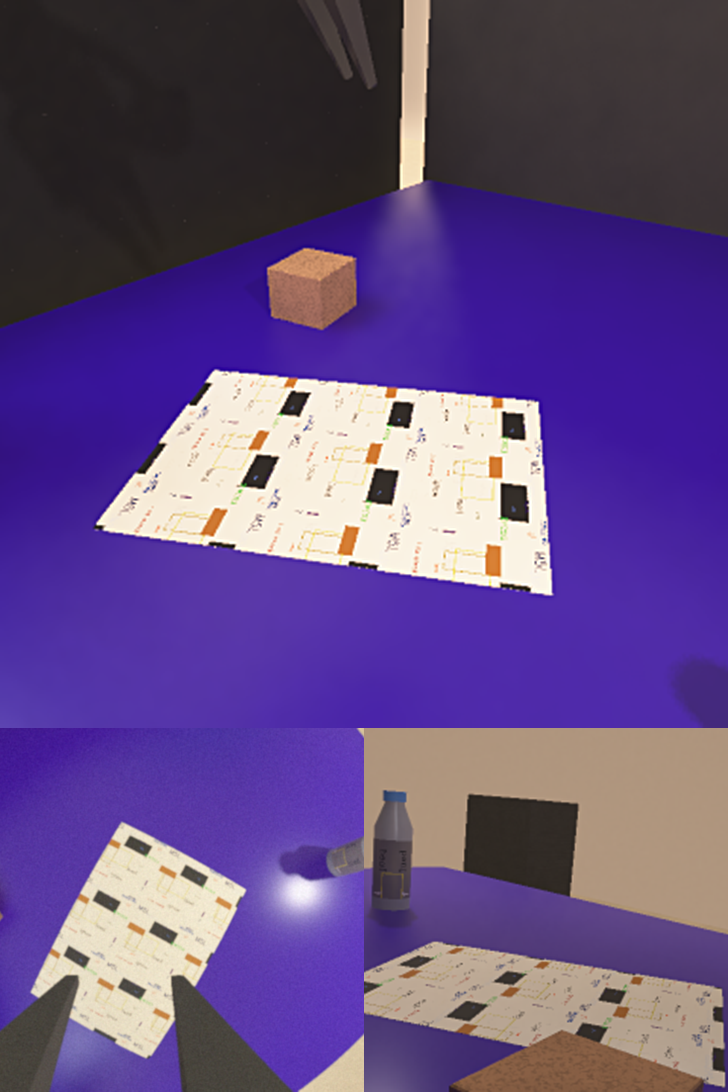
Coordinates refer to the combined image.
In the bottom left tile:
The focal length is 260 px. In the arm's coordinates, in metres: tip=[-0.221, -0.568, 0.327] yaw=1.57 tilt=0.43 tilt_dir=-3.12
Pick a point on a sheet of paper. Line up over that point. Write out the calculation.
Sheet of paper: pixel (139, 937)
Going straight down, the gripper lands at: (145, 937)
Offset right in the picture ≈ -0.009 m
Offset up in the picture ≈ 0.000 m
Picture right, in the arm's axes = (cos(yaw), sin(yaw)) = (cos(1.57), sin(1.57)) = (0.001, 1.000)
Picture up, in the arm's axes = (-sin(yaw), cos(yaw)) = (-1.000, 0.001)
Move = offset right × picture right + offset up × picture up = -0.009 × (0.001, 1.000) + 0.000 × (-1.000, 0.001) = (0.000, -0.009) m
Goal = tip + move = (-0.221, -0.568) + (0.000, -0.009) = (-0.221, -0.577) m
Length of the move = √(0.000² + (-0.009)²) = 0.009 m
Lined up to begin with (within 0.02 m)? 0.009 < 0.02, so yes
